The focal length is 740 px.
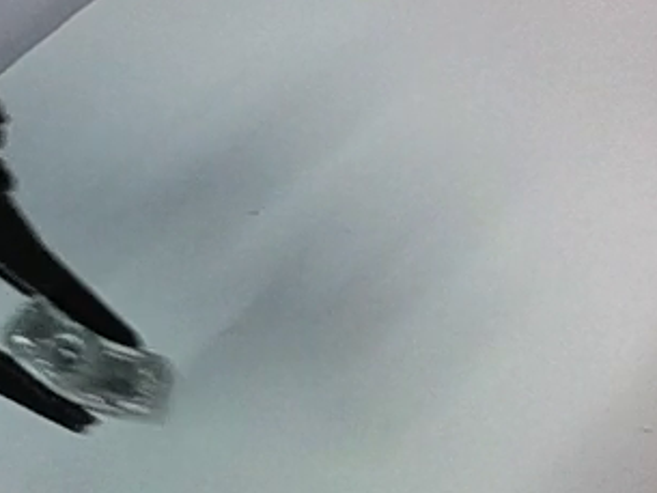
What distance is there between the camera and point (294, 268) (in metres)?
0.458

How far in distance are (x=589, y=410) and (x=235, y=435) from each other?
0.194 meters

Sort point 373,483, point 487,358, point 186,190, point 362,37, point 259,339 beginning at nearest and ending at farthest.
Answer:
point 373,483
point 487,358
point 259,339
point 186,190
point 362,37

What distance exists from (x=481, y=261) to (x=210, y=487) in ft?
0.667

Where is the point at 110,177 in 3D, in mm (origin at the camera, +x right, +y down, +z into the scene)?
(-161, -53, 536)

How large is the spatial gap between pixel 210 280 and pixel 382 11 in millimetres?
274

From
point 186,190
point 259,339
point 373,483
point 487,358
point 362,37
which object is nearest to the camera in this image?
point 373,483

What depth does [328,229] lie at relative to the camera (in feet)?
1.546

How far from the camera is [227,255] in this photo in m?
0.474

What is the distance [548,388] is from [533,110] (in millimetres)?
203

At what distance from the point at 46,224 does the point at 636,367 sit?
411mm

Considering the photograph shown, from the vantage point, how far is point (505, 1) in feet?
1.867

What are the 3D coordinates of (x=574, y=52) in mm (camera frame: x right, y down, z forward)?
(185, -144, 524)

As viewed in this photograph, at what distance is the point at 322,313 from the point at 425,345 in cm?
6.5

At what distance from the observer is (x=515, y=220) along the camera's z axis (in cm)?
45.0

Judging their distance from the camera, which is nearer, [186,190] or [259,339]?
[259,339]

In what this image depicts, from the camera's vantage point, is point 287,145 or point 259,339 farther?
point 287,145

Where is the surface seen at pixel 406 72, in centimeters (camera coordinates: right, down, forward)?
(6.0, -12.9, 54.1)

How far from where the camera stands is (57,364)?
0.540ft

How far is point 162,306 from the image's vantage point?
1.504 feet

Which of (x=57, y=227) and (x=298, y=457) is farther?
(x=57, y=227)

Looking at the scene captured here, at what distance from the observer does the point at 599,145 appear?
1.544 ft

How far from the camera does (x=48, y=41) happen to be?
2.180 ft
